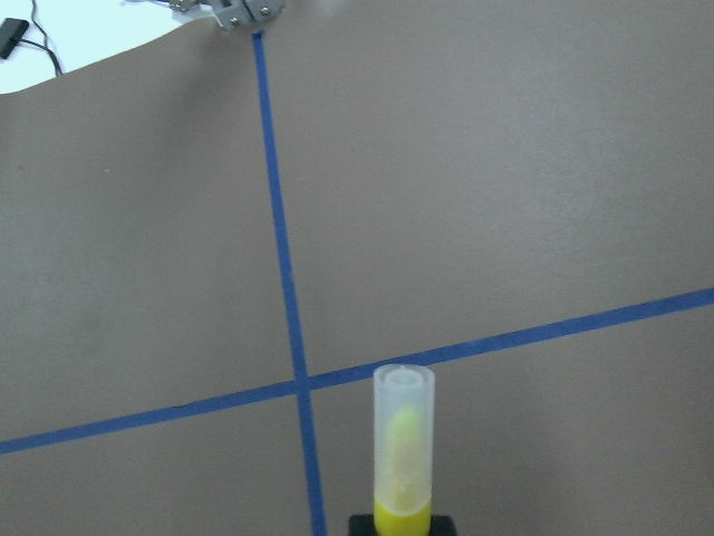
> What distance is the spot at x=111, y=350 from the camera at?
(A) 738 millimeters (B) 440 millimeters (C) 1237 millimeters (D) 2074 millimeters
B
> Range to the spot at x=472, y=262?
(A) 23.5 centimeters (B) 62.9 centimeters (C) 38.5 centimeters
C
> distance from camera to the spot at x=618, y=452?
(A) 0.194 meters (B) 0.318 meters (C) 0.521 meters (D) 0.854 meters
B
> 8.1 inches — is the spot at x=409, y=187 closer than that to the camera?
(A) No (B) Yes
A
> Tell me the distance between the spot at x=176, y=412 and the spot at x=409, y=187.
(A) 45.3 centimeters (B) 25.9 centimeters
B
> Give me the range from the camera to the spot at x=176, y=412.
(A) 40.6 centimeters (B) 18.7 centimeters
A
